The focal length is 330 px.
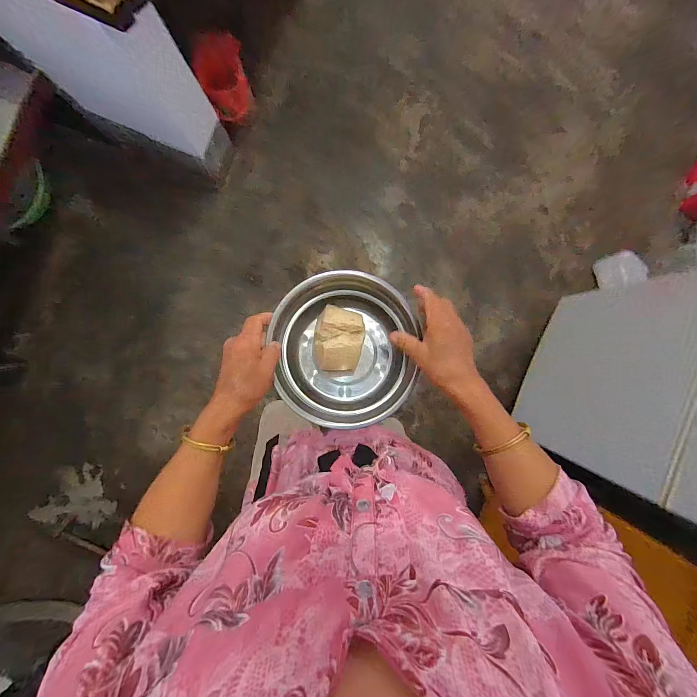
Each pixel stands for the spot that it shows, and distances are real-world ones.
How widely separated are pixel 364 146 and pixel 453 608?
1412 mm

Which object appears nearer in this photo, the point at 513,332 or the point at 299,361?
the point at 299,361

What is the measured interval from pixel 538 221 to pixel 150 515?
1485mm

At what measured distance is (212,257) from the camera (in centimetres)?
127.7

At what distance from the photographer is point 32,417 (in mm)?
1229

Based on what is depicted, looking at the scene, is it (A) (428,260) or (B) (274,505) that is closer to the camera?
(B) (274,505)

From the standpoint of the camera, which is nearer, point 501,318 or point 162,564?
point 162,564

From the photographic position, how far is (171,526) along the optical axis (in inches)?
12.76

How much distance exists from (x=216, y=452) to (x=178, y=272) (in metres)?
1.154

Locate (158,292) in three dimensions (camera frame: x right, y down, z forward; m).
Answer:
(-0.752, -0.221, 1.304)

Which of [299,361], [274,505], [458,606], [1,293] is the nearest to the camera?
[458,606]

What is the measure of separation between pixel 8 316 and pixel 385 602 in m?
1.577

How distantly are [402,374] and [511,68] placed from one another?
1.396 m

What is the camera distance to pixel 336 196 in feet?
4.117

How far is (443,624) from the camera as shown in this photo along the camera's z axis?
0.188 metres

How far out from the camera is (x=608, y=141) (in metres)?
1.207

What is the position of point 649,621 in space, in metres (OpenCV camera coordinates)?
(0.216, 0.196, 0.236)

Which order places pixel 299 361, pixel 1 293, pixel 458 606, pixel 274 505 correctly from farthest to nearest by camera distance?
pixel 1 293 > pixel 299 361 > pixel 274 505 > pixel 458 606

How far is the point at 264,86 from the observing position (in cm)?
123.1

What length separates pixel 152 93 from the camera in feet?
2.890

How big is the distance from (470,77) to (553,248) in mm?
714

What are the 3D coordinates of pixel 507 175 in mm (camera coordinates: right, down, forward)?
(597, -647, 1232)

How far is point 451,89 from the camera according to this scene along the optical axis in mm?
1261
